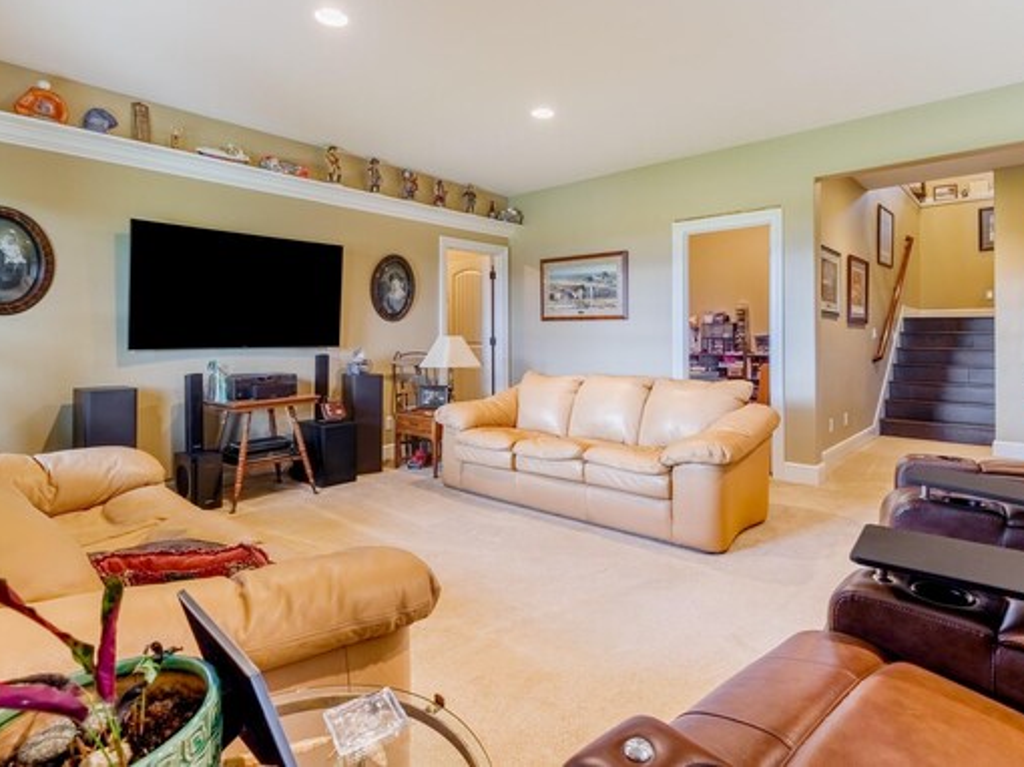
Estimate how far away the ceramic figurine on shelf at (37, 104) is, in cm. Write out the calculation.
Edge pixels: (12, 106), (67, 106)
Physical span: about 32.7 cm
Apparent span = 67 - 12 = 55 px
Focal length: about 590 px
Distance = focal length * physical span / apparent span = 590 * 32.7 / 55 = 350.8 cm
